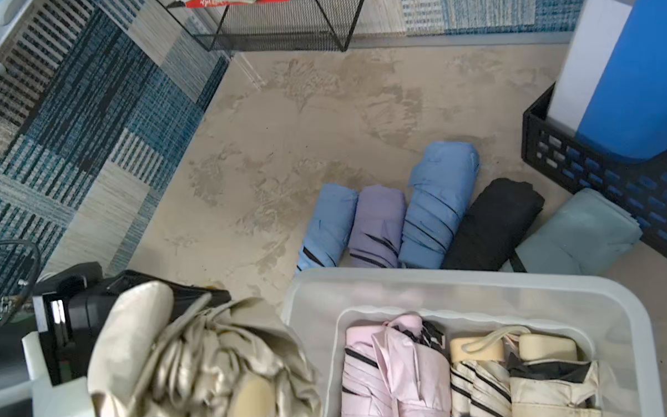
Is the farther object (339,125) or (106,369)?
(339,125)

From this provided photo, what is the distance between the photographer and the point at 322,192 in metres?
0.56

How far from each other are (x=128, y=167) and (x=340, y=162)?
1.526ft

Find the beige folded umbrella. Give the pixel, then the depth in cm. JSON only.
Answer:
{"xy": [213, 395], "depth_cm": 14.1}

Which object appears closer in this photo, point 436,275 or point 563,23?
point 436,275

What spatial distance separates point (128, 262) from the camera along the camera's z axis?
2.451ft

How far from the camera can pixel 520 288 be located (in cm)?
30.7

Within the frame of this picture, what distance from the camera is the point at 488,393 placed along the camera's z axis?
368mm

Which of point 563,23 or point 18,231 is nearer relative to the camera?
point 563,23

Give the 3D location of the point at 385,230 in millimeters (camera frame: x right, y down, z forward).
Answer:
(66, 27, 491)

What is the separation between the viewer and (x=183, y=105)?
0.85 metres

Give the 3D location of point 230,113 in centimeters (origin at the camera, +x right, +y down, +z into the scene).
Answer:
(-21.9, -18.5, 78.7)

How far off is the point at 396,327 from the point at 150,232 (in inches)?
21.68

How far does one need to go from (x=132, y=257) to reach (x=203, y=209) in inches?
7.09

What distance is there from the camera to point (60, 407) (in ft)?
0.45

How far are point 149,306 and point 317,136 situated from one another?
53.8 cm

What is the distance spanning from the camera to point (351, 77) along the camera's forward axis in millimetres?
687

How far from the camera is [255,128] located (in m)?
0.73
